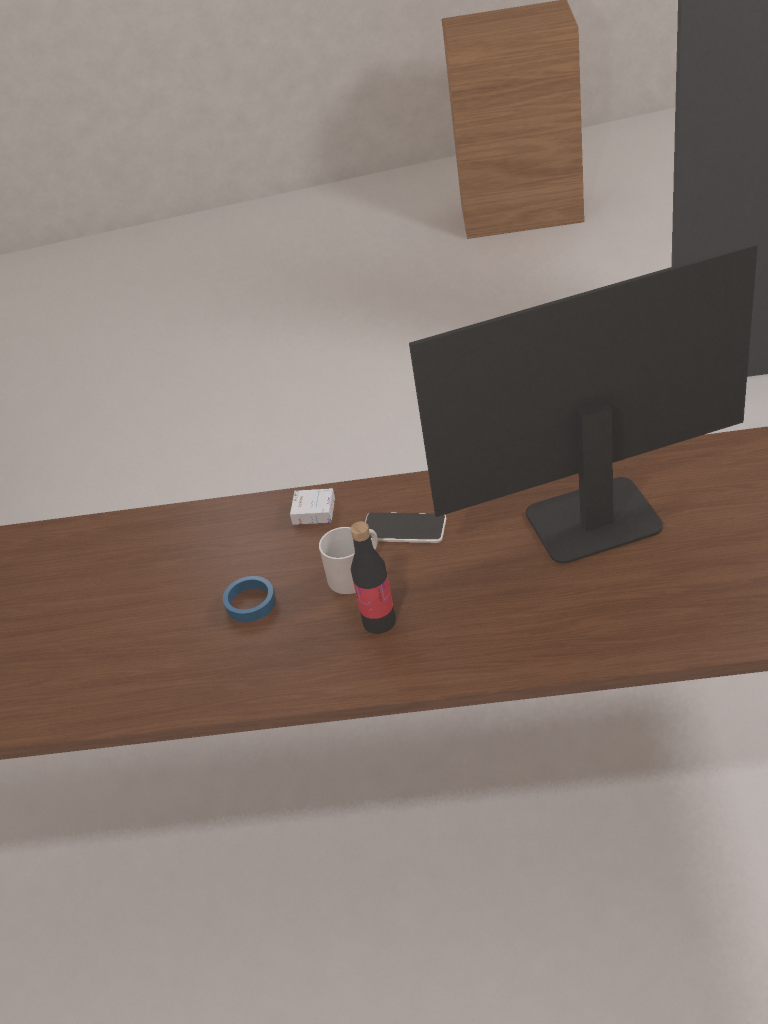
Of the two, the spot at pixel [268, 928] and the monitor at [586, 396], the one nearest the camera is the monitor at [586, 396].
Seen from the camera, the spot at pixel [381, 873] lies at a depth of 2.44 meters.
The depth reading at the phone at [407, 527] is 2.28 meters.
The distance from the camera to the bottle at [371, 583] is 2.01 meters.
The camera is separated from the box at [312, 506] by 2.33 meters.
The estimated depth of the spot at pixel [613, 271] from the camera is 3.98 meters.
